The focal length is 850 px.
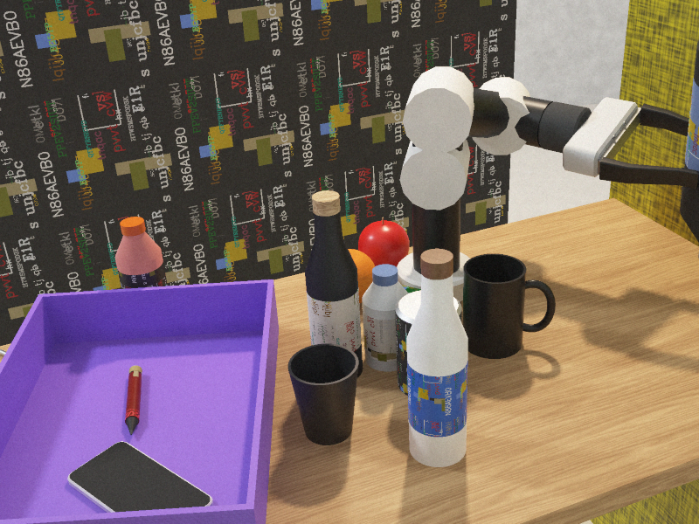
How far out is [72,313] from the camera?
3.568ft

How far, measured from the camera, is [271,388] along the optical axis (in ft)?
3.15

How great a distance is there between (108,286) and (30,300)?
0.13 meters

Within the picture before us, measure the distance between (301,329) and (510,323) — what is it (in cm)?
27.6

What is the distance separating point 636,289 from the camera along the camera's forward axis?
1.16 metres

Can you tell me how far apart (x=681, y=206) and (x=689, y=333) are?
0.16 m

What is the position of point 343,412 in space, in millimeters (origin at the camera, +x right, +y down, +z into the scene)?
(-6, 158, 890)

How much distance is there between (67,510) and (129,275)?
13.06 inches

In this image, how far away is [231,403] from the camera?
978 mm

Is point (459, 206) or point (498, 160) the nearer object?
point (459, 206)

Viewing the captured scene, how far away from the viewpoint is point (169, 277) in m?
1.56

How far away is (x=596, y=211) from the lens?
1373 mm

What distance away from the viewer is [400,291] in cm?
98.9

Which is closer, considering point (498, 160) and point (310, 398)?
point (310, 398)

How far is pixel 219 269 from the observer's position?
1.59 m

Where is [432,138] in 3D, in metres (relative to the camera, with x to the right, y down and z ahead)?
(0.102, -0.151, 1.036)

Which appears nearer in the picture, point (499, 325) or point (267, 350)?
point (267, 350)
